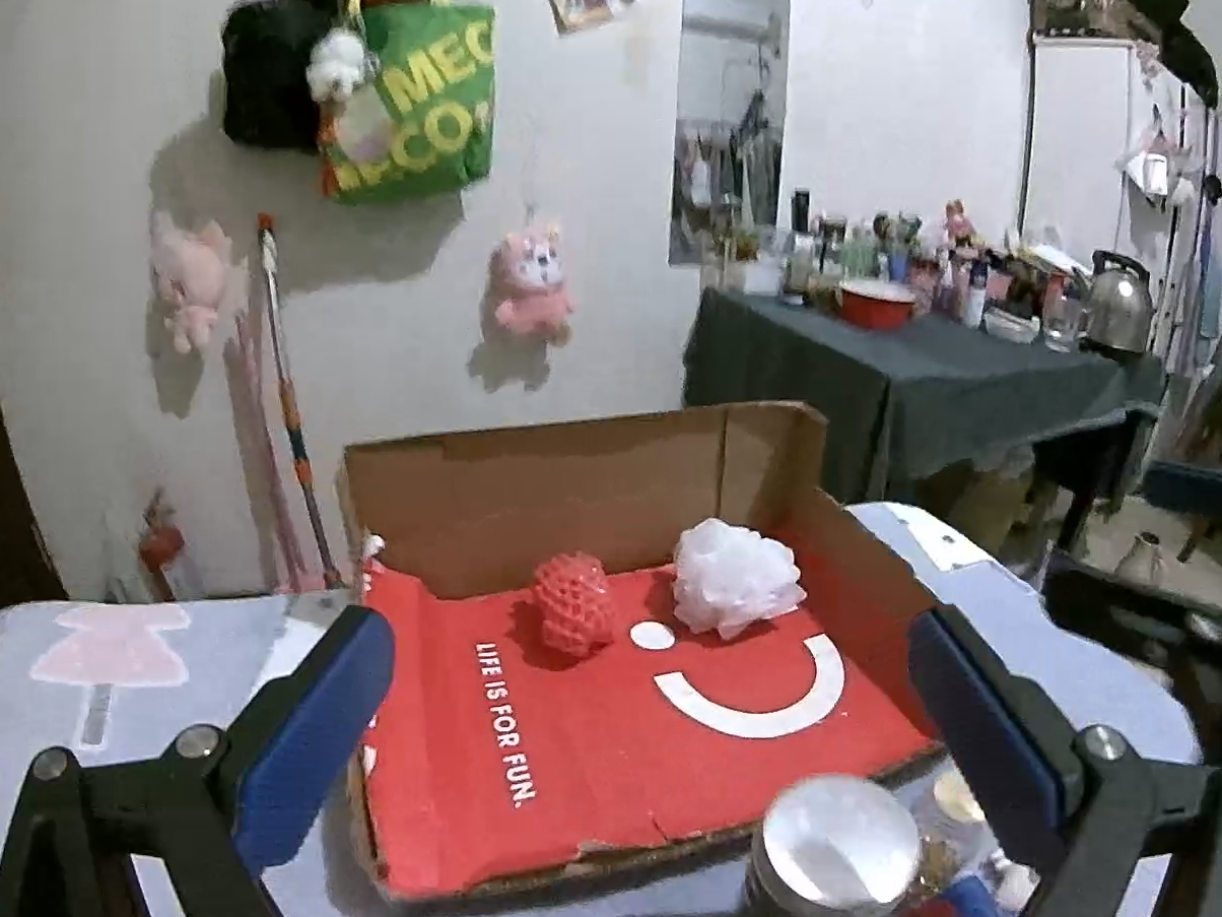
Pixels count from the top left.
The cardboard box at pixel (616, 481) has a depth from the camera of 0.46 meters.
The range from the camera to the white puff at pixel (733, 575) is 0.42 meters.
The real-world width of the white puff at pixel (733, 575) is close to 0.09 meters.
Seen from the camera, the silver-lidded jar at pixel (834, 839) lies at a depth of 0.17 meters.
